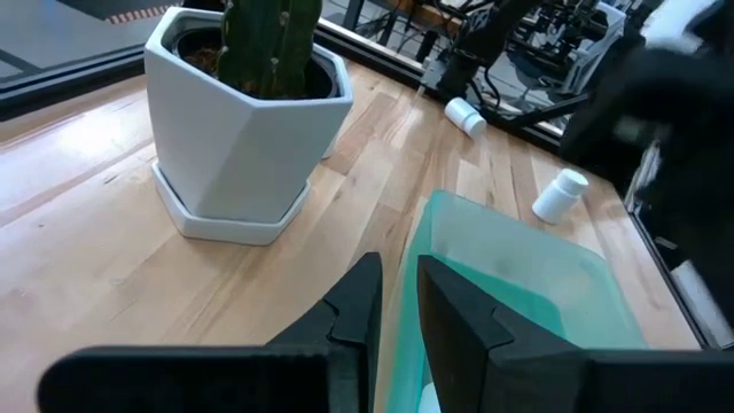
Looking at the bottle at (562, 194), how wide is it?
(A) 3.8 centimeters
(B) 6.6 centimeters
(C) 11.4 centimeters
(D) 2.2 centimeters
A
